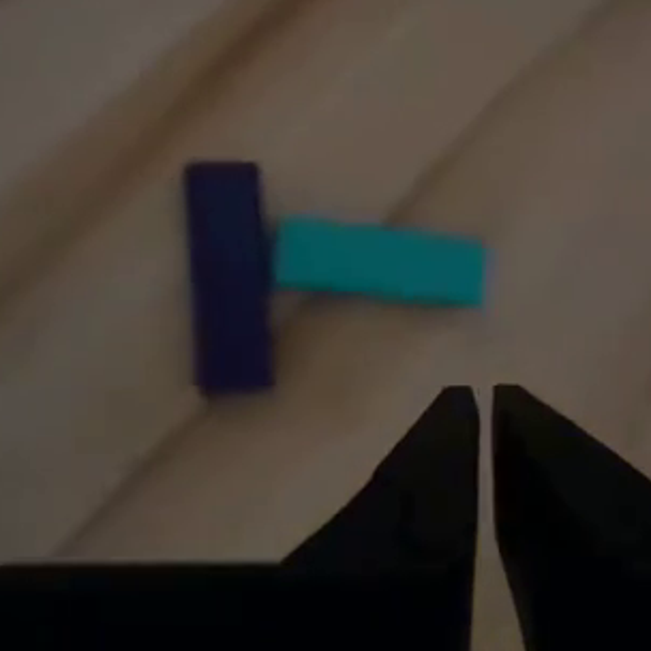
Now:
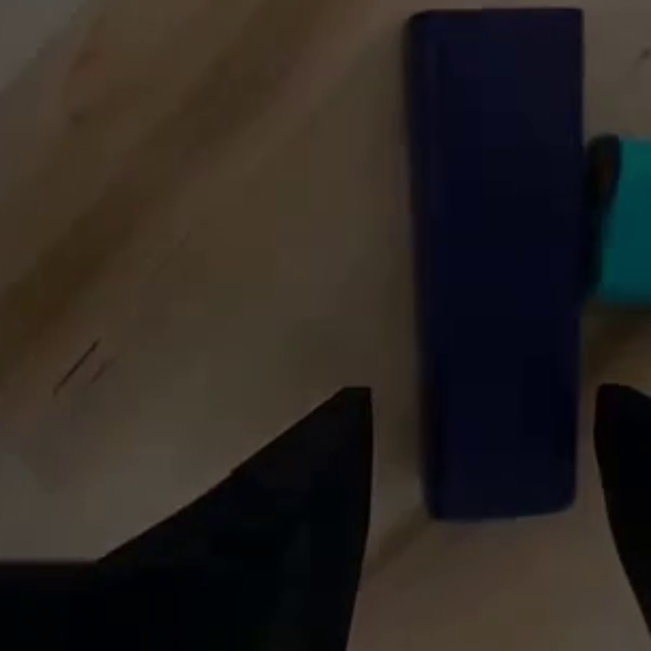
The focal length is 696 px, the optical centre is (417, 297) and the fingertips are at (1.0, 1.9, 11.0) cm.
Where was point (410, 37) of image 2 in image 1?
[186, 175]
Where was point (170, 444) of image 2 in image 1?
[59, 367]
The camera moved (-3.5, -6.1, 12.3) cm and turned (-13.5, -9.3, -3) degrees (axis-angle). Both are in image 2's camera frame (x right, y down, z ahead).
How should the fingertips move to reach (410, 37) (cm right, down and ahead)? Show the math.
In image 1: (186, 175)
Lens distortion: small
With the camera's turn undone = (186, 175) rotated by (13.5, 9.3, 3) degrees = (306, -6)
Disparity in x = 306 − 410 = -104 px
Pixels from centre = 306 − 417 = -111 px
Depth = (focal length × move right − pixels from centre × move ahead) / disparity = (696 × (-3.5) − (-111) × 12.3) / (-104) = (-2436 − (-1365.3)) / (-104) = -1070.7 / (-104) = 10.3 cm
Right of the camera = (x − centre x) × depth / focal length = (410 − 417) × 10.3 / 696 = -0.1 cm
Down from the camera = (y − centre y) × depth / focal length = (37 − 297) × 10.3 / 696 = -3.8 cm
Offset = (right, down, depth) − fingertips = (-0.1, -3.8, 10.3) − (1.0, 1.9, 11.0) = (-1.1, -5.7, -0.7) cm
Would closing now pinch that exact spot? no
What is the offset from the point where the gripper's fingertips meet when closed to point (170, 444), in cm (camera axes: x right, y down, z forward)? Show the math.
In image 1: (59, 367)
Lens distortion: small
With the camera's turn undone = (59, 367) rotated by (13.5, 9.3, 3) degrees = (192, 188)
Disparity in y = 188 − 444 = -256 px
Pixels from centre = 188 − 297 = -109 px
Depth = (focal length × move down − pixels from centre × move ahead) / disparity = (696 × (-6.1) − (-109) × 12.3) / (-256) = (-4245.6 − (-1340.7)) / (-256) = -2904.9 / (-256) = 11.3 cm
Right of the camera = (x − centre x) × depth / focal length = (170 − 417) × 11.3 / 696 = -4.0 cm
Down from the camera = (y − centre y) × depth / focal length = (444 − 297) × 11.3 / 696 = 2.4 cm
Offset = (right, down, depth) − fingertips = (-4.0, 2.4, 11.3) − (1.0, 1.9, 11.0) = (-5.0, 0.5, 0.3) cm
Would closing now pinch that exact spot? no
